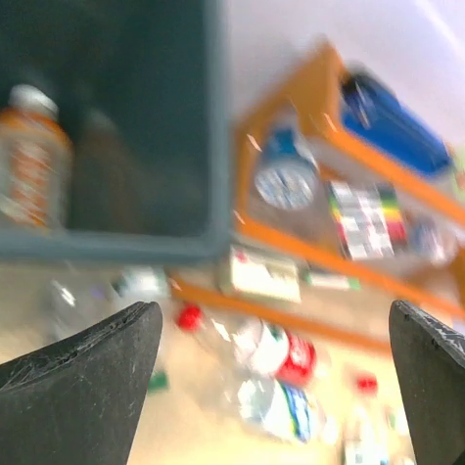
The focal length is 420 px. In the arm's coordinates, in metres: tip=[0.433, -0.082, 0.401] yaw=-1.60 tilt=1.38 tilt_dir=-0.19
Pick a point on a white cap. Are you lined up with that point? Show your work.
White cap: pixel (27, 98)
Where the gripper would land if lowered straight down: (38, 400)
Error right in the picture ≈ -0.096 m
Error up in the picture ≈ 0.259 m
Picture right, in the arm's axes = (cos(yaw), sin(yaw)) = (cos(-1.60), sin(-1.60)) = (-0.029, -1.000)
Picture up, in the arm's axes = (-sin(yaw), cos(yaw)) = (1.000, -0.029)
Move = error right * picture right + error up * picture up = -0.096 * (-0.029, -1.000) + 0.259 * (1.000, -0.029) = (0.262, 0.088) m
Goal = tip + move = (0.433, -0.082) + (0.262, 0.088) = (0.695, 0.006) m
Length of the move = sqrt(0.262^2 + 0.088^2) = 0.276 m
Lined up (within 0.02 m)? 0.276 >= 0.02, so no
